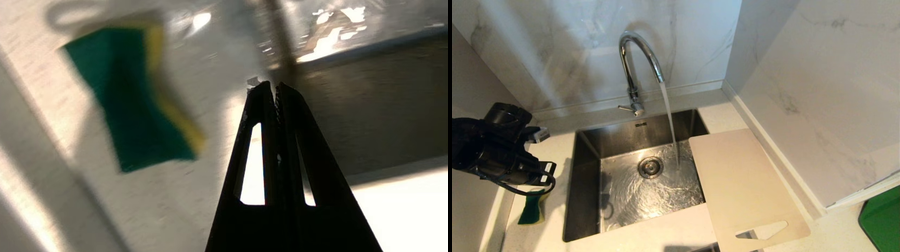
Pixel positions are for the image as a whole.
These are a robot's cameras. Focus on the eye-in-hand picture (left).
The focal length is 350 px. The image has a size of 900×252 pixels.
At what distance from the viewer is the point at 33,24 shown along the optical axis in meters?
0.224

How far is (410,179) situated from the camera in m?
0.251

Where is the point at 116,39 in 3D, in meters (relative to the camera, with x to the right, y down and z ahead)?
(-0.066, -0.054, 0.221)

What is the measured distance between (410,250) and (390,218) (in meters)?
0.044

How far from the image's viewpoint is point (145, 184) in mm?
273

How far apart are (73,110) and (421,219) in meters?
0.274

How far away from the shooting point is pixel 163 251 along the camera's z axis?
30.5 cm

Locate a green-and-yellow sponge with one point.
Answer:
(129,97)

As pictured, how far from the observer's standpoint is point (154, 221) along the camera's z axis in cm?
29.0

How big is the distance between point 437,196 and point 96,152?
10.07 inches

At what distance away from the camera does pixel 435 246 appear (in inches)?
11.20

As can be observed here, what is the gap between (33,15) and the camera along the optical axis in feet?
0.727

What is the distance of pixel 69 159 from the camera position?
0.876ft

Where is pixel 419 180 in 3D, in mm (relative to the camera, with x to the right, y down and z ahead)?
(143, 40, 251)

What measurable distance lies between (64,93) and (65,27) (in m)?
0.045
